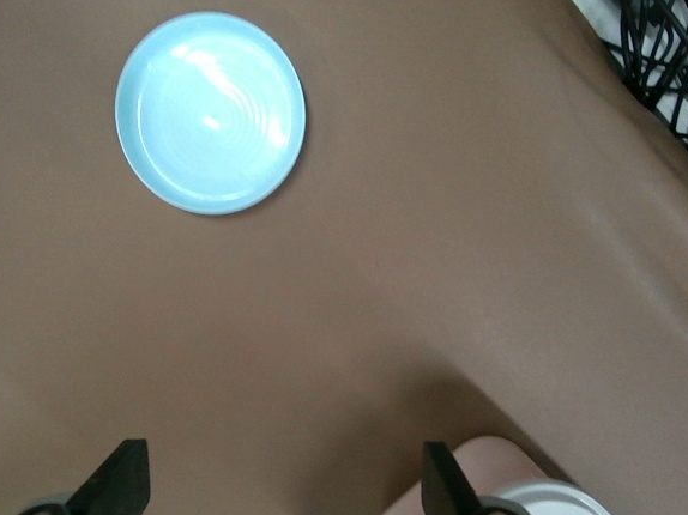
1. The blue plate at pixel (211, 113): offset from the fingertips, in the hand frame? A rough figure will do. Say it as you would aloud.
nine centimetres to the left, twenty-one centimetres up and thirty-two centimetres forward
